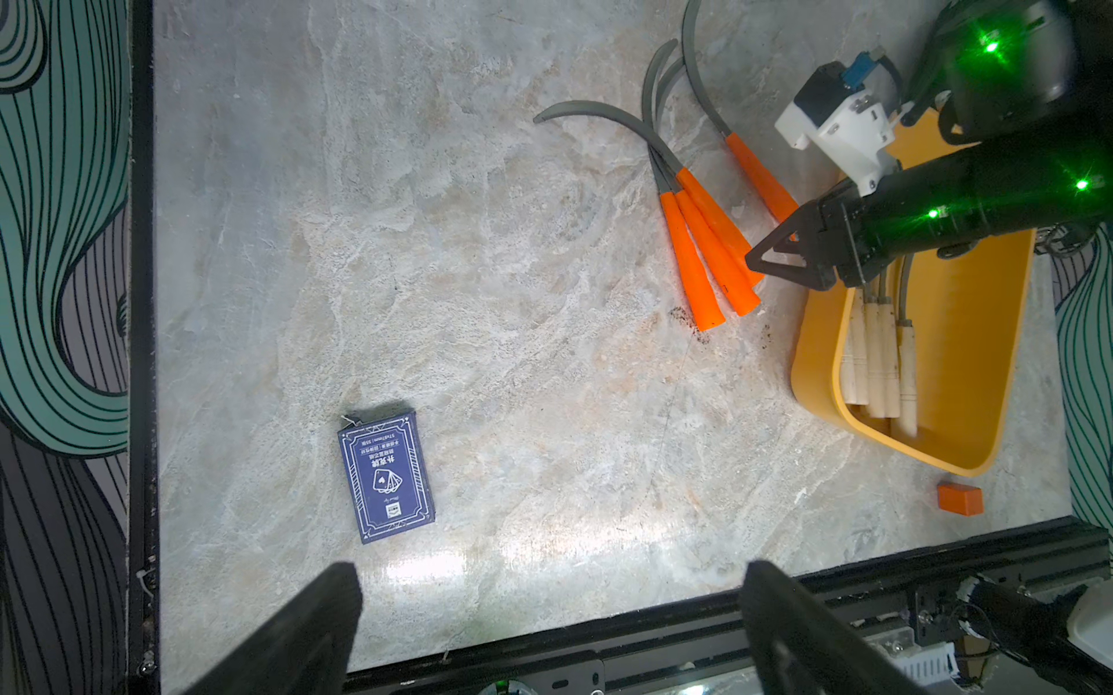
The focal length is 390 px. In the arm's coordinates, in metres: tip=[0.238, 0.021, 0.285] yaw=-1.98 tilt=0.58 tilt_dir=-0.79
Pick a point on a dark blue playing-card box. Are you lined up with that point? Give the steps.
Dark blue playing-card box: pixel (388, 474)
Going straight down, the gripper lands at: (479, 431)
Gap right in the picture ≈ -0.076 m
Gap up in the picture ≈ -0.029 m
Picture right, in the arm's axes = (cos(yaw), sin(yaw)) = (cos(-1.98), sin(-1.98)) = (-0.398, -0.917)
Picture up, in the arm's axes = (-sin(yaw), cos(yaw)) = (0.917, -0.398)
Move = gap right × picture right + gap up × picture up = -0.076 × (-0.398, -0.917) + (-0.029) × (0.917, -0.398) = (0.004, 0.081) m
Goal = tip + move = (0.238, 0.021) + (0.004, 0.081) = (0.242, 0.102) m
Length of the move = √(0.004² + 0.081²) = 0.081 m
Lined up (within 0.02 m)? 0.081 ≥ 0.02, so no
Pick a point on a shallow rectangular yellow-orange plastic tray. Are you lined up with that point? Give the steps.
Shallow rectangular yellow-orange plastic tray: pixel (813, 374)
Going straight down, the gripper lands at: (479, 431)
Gap right in the picture ≈ 0.346 m
Gap up in the picture ≈ 0.050 m
Picture right, in the arm's axes = (cos(yaw), sin(yaw)) = (cos(-1.98), sin(-1.98)) = (-0.398, -0.917)
Picture up, in the arm's axes = (-sin(yaw), cos(yaw)) = (0.917, -0.398)
Move = gap right × picture right + gap up × picture up = 0.346 × (-0.398, -0.917) + 0.050 × (0.917, -0.398) = (-0.092, -0.337) m
Goal = tip + move = (0.238, 0.021) + (-0.092, -0.337) = (0.146, -0.316) m
Length of the move = √((-0.092)² + (-0.337)²) = 0.349 m
Lined up (within 0.02 m)? 0.349 ≥ 0.02, so no
